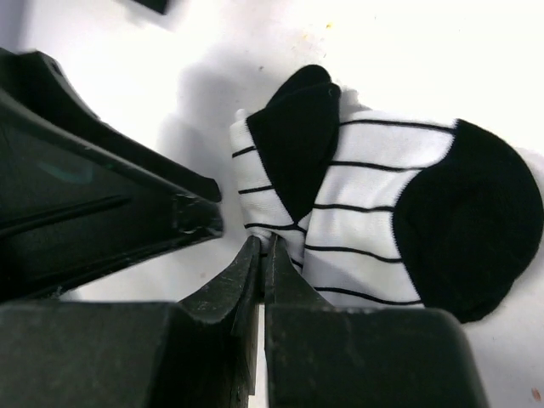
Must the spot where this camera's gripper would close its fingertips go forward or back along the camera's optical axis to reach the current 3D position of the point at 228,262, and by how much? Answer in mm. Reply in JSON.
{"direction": "forward", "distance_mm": 44}

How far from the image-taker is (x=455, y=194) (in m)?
0.104

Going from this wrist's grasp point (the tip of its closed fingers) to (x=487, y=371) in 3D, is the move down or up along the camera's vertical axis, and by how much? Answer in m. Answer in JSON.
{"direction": "down", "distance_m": 0.038}

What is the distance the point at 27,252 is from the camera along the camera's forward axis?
11.1 cm

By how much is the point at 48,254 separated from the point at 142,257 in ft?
0.098

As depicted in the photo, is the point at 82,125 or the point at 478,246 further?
the point at 82,125

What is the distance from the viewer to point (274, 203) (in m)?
0.134

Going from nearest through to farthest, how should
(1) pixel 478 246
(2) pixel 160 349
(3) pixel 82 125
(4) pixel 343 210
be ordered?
1. (2) pixel 160 349
2. (1) pixel 478 246
3. (4) pixel 343 210
4. (3) pixel 82 125

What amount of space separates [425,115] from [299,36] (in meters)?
0.078

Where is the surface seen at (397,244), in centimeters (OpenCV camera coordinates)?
(4.1, 1.4, 11.5)

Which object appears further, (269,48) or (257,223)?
(269,48)

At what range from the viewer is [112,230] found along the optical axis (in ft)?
0.383

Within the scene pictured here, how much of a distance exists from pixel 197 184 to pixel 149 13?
160 millimetres

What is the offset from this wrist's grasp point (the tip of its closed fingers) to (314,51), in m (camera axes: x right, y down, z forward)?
(0.022, -0.090, 0.009)

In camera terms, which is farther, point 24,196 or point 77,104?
point 77,104

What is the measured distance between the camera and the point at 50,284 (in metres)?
0.111

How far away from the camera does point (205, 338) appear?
1.79 inches

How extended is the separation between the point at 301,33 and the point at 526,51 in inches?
3.75

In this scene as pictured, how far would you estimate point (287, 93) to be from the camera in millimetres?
141

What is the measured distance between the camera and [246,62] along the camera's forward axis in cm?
18.6

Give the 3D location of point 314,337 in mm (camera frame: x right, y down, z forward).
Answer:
(3, 13, 32)

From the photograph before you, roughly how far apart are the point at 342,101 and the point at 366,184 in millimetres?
44

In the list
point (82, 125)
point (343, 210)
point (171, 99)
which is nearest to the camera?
point (343, 210)

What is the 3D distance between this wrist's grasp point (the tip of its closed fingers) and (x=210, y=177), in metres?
0.075

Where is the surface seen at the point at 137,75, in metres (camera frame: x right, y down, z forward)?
(-0.113, -0.101, 0.265)

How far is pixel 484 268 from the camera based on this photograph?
0.336 feet

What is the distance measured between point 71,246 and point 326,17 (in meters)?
0.143
